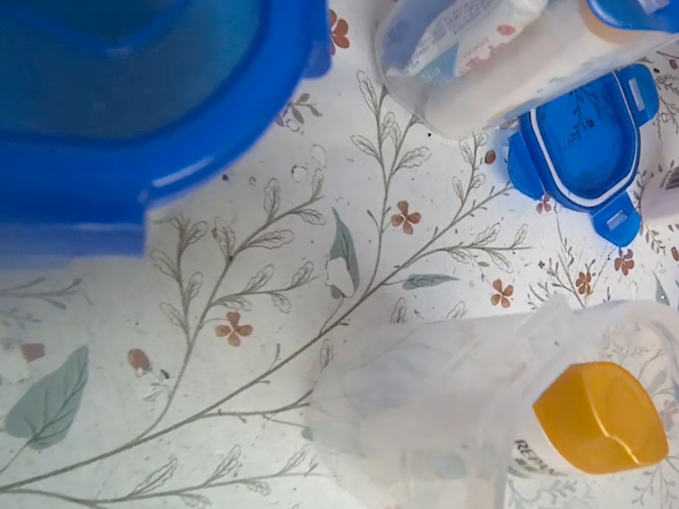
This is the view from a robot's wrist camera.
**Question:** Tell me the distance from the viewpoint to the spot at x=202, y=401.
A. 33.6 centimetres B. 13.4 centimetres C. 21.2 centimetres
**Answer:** C.

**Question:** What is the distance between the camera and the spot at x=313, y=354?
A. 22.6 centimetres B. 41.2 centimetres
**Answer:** A.

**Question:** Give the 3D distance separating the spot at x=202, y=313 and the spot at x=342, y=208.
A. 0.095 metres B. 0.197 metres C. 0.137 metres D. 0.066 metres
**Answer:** D.

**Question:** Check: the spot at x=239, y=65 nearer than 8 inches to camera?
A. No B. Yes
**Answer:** B.

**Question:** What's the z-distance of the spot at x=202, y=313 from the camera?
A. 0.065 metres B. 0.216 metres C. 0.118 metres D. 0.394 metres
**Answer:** B.

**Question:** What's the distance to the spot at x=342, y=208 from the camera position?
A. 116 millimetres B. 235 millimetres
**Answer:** B.

